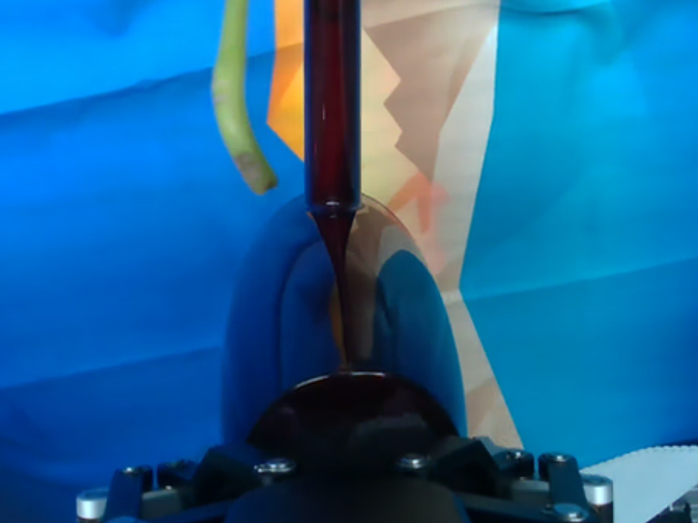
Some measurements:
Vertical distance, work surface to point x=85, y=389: 0.0 cm
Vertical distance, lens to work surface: 34.9 cm
